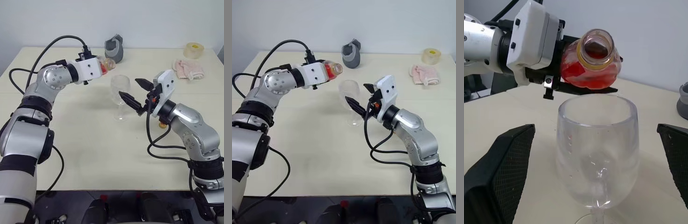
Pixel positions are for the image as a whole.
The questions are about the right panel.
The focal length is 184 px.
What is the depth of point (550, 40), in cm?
16.0
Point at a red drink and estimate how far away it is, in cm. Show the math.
Position in the image: (580, 75)
Opposite edges: (563, 53), (621, 63)
Span in pixels = √((621 - 563)² + (63 - 53)²) = 59 px
Real span ≈ 5.5 cm
Depth = focal length · real span / span in pixels = 184 · 5.5 / 59 = 17.2 cm
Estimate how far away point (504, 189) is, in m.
0.06
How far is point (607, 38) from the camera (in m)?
0.14
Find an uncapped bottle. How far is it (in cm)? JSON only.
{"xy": [591, 65], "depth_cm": 15.1}
